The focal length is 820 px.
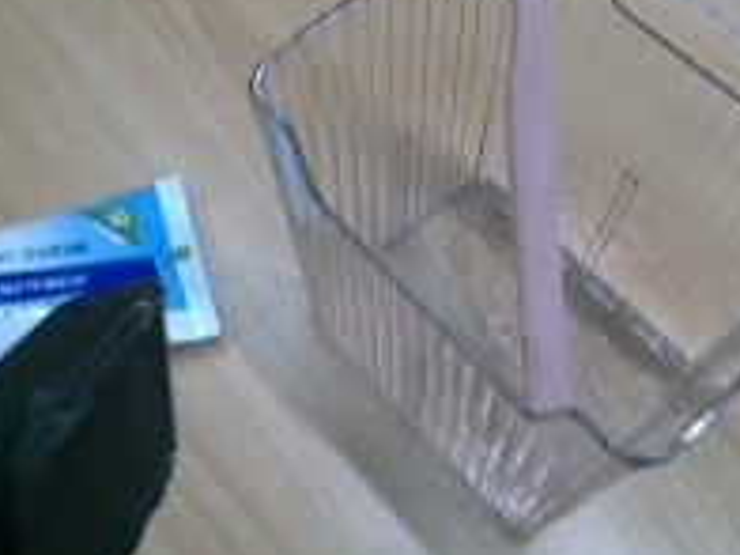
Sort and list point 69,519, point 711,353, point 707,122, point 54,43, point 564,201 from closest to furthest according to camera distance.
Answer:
point 69,519 < point 707,122 < point 711,353 < point 564,201 < point 54,43

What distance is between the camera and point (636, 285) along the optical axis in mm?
257

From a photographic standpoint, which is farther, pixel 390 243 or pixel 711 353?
pixel 390 243

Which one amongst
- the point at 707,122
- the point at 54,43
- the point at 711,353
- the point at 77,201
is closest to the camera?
the point at 707,122

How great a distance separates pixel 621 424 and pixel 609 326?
1.26 inches

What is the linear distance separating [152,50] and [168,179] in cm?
5.9

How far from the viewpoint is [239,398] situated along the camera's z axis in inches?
9.74

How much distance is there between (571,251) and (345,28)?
0.403ft

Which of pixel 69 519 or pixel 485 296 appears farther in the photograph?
pixel 485 296

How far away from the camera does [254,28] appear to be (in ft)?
1.035

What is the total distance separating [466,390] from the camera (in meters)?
0.175

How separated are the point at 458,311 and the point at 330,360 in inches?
1.72

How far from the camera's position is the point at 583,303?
0.261 metres

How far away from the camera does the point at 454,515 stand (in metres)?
0.231

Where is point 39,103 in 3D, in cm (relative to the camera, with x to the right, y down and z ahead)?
(-11.8, -6.2, 29.9)

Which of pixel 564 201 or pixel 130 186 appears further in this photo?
pixel 130 186

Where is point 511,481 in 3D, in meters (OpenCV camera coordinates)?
(0.035, 0.049, 0.197)

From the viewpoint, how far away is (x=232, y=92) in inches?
11.86

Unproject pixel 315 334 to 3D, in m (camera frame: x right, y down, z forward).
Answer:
(-0.017, 0.018, 0.257)

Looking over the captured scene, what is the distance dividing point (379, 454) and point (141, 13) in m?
0.195

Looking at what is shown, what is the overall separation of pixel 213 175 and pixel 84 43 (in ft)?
0.262

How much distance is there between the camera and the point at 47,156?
0.947ft

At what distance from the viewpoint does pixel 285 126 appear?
0.166 meters
